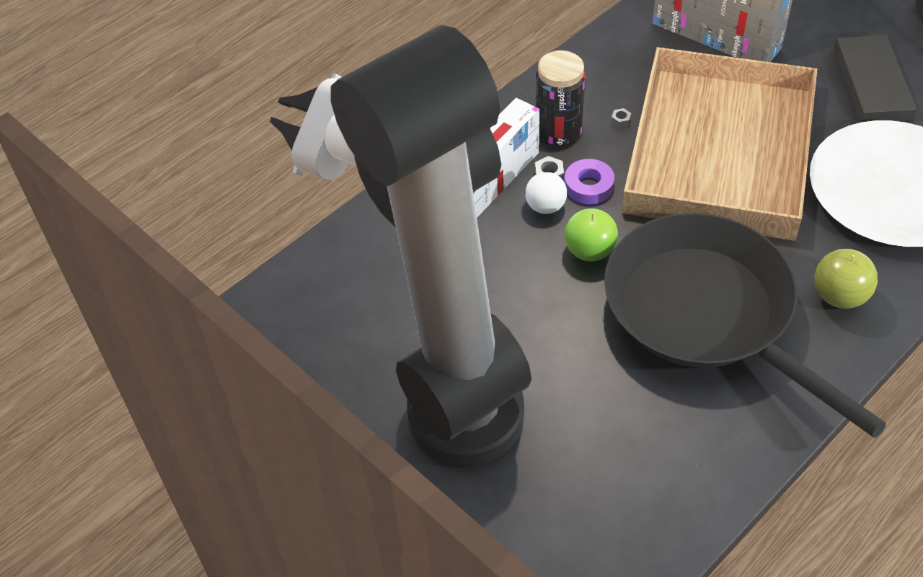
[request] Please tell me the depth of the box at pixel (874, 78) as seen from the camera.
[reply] From the look of it, the box at pixel (874, 78) is 1.76 m from the camera.
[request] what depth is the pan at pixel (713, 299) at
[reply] The pan at pixel (713, 299) has a depth from the camera of 1.55 m.
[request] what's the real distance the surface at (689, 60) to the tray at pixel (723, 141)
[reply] As the crow flies, the surface at (689, 60) to the tray at pixel (723, 141) is 0.15 m.
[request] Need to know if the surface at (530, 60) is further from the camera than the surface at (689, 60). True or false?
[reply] true
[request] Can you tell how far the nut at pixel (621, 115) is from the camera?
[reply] The distance from the camera to the nut at pixel (621, 115) is 1.76 m.
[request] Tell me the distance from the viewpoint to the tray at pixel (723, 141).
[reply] The z-distance from the camera to the tray at pixel (723, 141) is 1.72 m.
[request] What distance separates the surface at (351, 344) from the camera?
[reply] Seen from the camera, the surface at (351, 344) lies at a depth of 1.53 m.
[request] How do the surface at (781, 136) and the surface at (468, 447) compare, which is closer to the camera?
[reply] When the surface at (781, 136) and the surface at (468, 447) are compared by distance to the camera, the closer is the surface at (468, 447).
